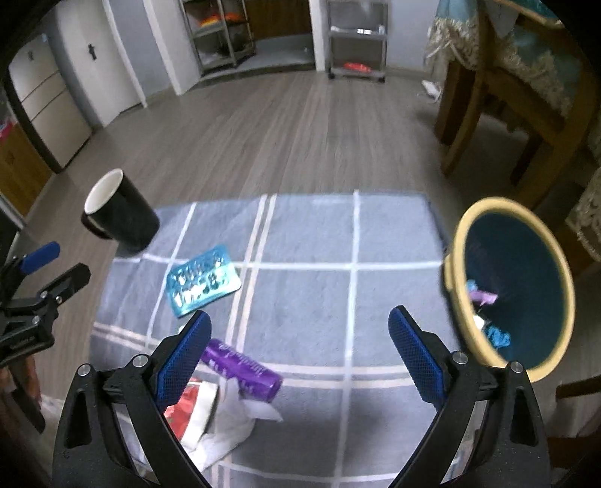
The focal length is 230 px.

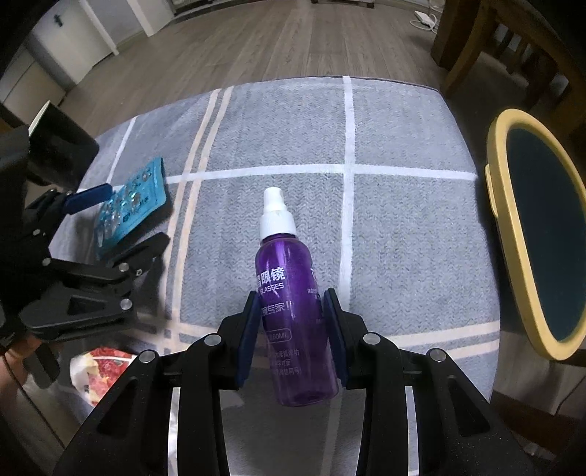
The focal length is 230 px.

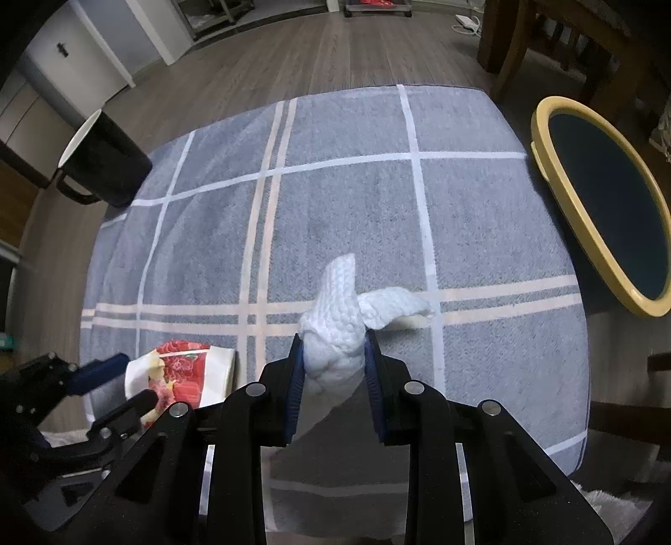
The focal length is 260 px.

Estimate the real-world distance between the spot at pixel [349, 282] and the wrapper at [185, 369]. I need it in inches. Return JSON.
{"estimate_in": 5.0}
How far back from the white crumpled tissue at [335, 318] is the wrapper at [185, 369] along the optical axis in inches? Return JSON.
{"estimate_in": 1.5}
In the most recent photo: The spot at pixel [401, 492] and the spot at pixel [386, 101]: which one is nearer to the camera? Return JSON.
{"estimate": "spot at pixel [401, 492]"}
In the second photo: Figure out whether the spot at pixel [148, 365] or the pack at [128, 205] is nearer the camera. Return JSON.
{"estimate": "spot at pixel [148, 365]"}
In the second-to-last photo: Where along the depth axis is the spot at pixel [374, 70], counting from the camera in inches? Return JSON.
{"estimate_in": 18.8}
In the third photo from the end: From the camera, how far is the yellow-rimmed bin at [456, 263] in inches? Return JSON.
{"estimate_in": 8.3}
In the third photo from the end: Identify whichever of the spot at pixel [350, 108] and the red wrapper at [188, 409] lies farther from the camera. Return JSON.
{"estimate": "spot at pixel [350, 108]"}
